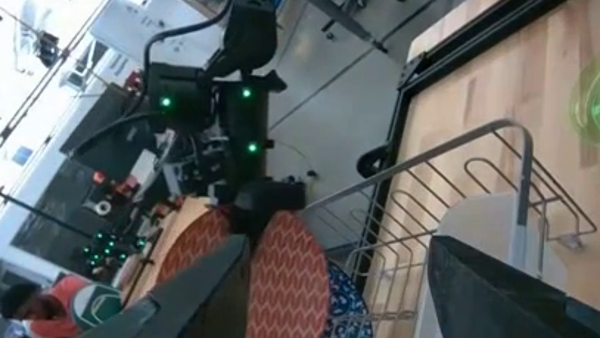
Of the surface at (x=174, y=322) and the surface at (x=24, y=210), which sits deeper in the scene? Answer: the surface at (x=24, y=210)
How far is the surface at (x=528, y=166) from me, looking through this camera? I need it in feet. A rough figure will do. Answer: approx. 1 ft
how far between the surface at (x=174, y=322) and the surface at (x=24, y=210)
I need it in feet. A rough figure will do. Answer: approx. 12 ft
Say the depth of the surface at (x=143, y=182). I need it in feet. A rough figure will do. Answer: approx. 10 ft
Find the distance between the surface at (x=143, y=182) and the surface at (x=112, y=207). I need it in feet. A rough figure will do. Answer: approx. 1 ft
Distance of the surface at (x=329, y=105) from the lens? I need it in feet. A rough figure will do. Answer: approx. 12 ft
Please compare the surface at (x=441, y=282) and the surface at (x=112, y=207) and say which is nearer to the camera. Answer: the surface at (x=441, y=282)
